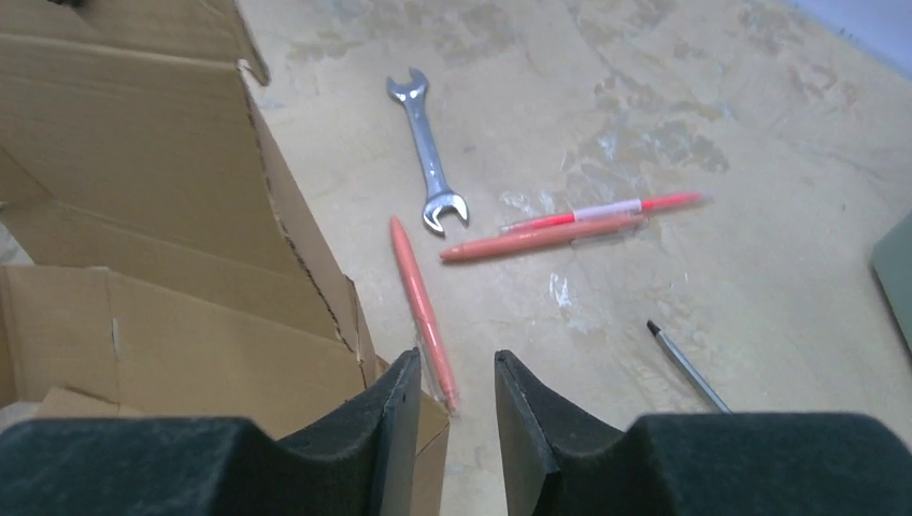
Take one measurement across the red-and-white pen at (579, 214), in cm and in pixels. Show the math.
Physical span ≈ 14.9 cm
Edge pixels: (505, 226), (707, 195)
Span in pixels = sqrt((707 - 505)^2 + (226 - 195)^2) = 204 px
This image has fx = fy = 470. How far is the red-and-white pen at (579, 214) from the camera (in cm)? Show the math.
Distance = focal length * physical span / span in pixels = 470 * 14.9 / 204 = 34.3 cm
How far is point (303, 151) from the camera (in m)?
0.385
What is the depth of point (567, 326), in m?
0.299
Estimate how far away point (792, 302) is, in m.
0.295
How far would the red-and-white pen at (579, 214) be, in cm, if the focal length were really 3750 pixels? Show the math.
Distance = focal length * physical span / span in pixels = 3750 * 14.9 / 204 = 273.9 cm
